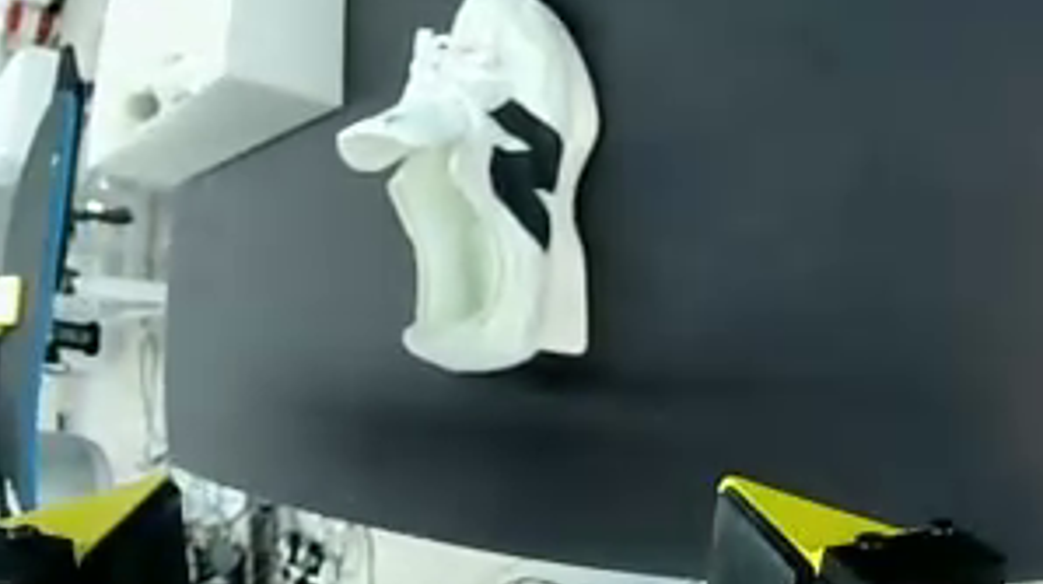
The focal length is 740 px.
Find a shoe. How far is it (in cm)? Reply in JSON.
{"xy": [488, 180], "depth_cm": 46.9}
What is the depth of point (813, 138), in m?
0.408
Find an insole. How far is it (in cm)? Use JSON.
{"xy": [442, 267], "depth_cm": 51.5}
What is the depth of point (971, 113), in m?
0.340
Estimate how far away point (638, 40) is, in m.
0.506
